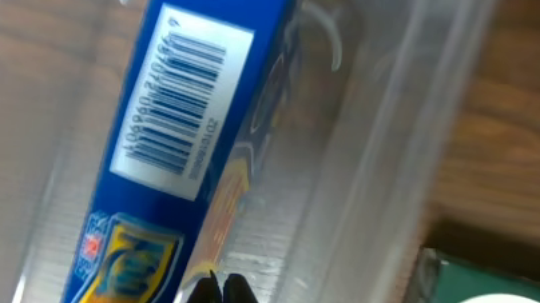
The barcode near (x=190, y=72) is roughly 2 cm across.
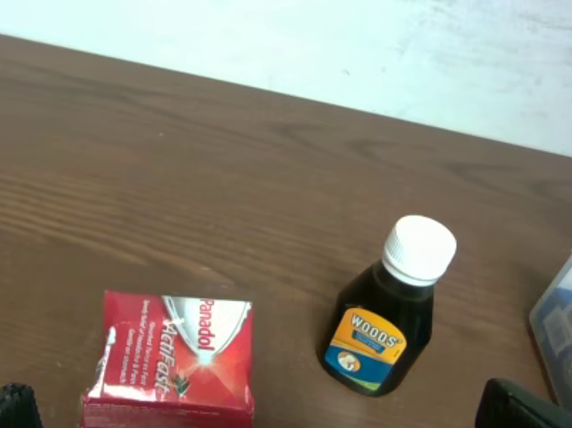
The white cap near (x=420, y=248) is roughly 3 cm across.
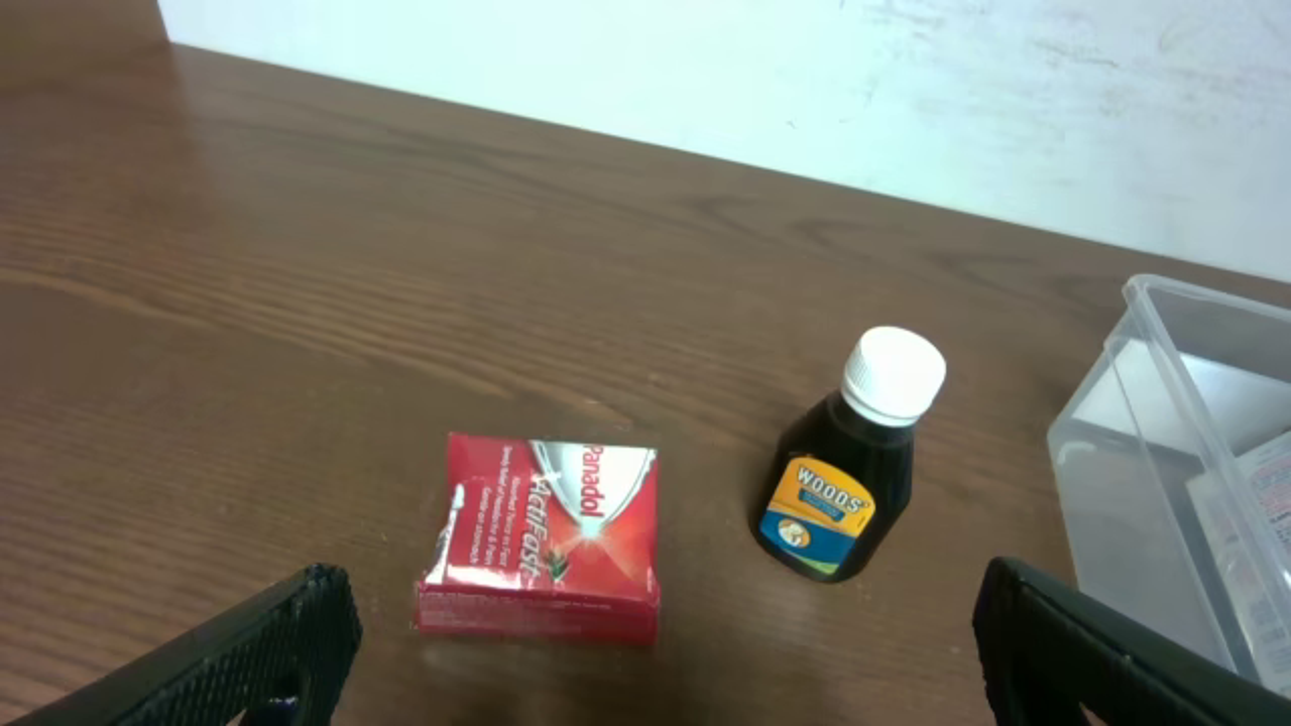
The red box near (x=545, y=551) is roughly 8 cm across.
